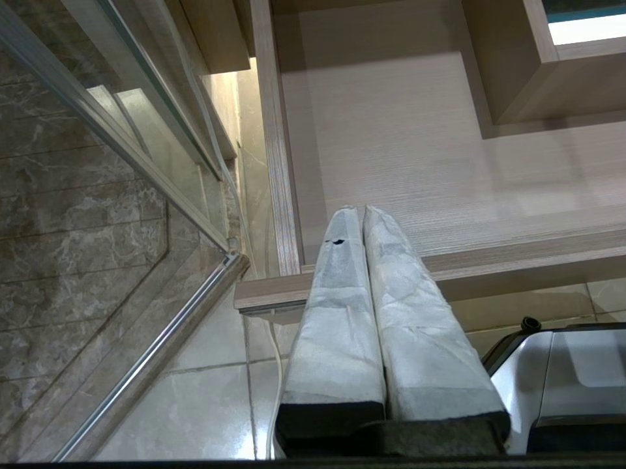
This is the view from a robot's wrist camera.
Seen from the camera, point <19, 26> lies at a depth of 23.2 cm.
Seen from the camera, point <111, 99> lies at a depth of 33.6 cm.
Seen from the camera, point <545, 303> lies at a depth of 70.4 cm.
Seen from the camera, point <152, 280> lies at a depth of 69.2 cm.
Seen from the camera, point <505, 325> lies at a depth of 69.3 cm.
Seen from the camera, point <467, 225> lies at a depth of 47.5 cm.
